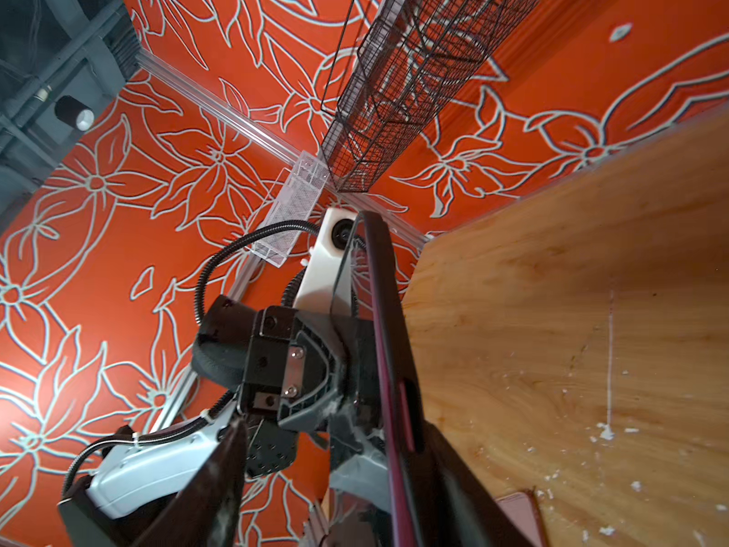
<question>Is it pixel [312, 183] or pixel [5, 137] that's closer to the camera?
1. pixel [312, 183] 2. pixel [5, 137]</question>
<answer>1</answer>
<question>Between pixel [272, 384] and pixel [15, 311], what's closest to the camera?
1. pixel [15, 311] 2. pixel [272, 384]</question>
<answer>2</answer>
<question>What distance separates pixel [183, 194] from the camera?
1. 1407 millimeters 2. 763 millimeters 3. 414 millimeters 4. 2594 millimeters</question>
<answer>2</answer>
